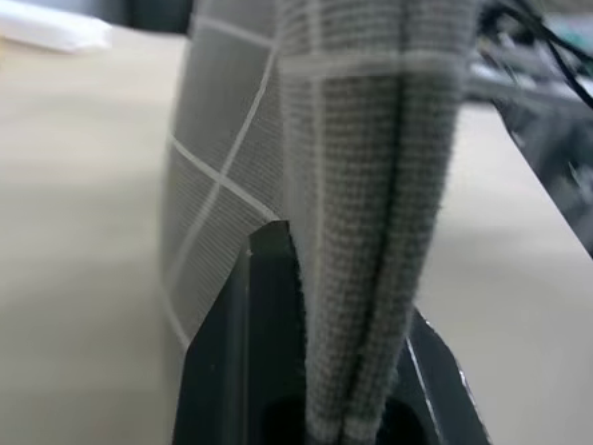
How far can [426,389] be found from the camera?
6.2 centimetres

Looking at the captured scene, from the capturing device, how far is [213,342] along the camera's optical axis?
64 millimetres

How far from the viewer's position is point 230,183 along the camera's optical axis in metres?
0.11

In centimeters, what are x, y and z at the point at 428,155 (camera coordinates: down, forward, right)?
(-0.7, 5.5, 1.3)

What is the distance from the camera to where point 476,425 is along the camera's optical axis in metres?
0.06

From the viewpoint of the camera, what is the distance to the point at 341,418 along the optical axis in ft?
0.19

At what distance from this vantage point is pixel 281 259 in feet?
0.23

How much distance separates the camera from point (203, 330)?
66 mm

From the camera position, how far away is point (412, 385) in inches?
2.44

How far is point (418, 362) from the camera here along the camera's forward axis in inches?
2.57
